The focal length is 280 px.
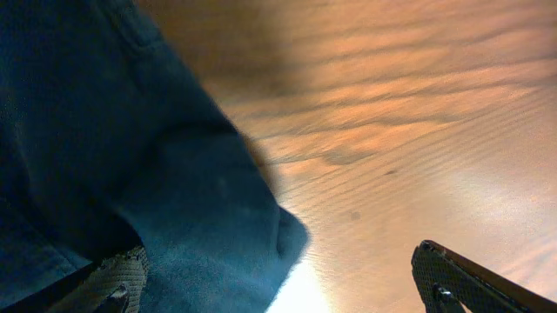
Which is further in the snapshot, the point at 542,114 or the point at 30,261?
the point at 542,114

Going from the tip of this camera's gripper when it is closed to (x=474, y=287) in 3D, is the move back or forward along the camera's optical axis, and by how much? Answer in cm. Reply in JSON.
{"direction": "back", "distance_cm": 2.8}

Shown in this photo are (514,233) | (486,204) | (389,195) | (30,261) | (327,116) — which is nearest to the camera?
(30,261)

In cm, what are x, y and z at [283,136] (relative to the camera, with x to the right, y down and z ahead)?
(0.1, -1.1, 15.3)

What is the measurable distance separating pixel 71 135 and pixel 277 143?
0.298 ft

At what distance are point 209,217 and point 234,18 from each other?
0.09m

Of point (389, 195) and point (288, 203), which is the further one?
point (389, 195)

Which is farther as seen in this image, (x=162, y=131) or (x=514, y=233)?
(x=514, y=233)

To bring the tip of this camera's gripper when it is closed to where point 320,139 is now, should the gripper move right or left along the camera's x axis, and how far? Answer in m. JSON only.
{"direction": "right", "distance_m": 0.024}

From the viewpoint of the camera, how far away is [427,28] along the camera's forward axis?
0.18 metres

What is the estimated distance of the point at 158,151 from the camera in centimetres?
12.4

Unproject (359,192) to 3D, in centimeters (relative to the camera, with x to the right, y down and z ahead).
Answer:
(5.1, 2.3, 18.1)

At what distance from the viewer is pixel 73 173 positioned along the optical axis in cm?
11.3

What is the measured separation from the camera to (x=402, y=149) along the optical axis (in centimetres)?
18.8

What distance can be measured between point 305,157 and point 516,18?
0.19m

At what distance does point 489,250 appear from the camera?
253mm

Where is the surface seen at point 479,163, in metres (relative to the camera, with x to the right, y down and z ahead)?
(0.158, 0.005, 0.223)

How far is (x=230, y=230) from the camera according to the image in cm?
14.1

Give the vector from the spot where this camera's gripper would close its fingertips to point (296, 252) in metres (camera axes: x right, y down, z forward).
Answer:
(0.010, 0.024, 0.076)

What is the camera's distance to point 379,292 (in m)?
0.21

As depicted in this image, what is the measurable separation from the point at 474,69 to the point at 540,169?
0.460 ft

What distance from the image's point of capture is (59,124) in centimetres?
10.8

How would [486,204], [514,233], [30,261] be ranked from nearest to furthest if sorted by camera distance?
[30,261]
[486,204]
[514,233]

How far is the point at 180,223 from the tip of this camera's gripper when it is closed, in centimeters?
5.5

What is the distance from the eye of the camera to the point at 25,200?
11.0 cm

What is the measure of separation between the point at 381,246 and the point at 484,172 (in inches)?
4.35

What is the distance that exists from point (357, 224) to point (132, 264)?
13.9cm
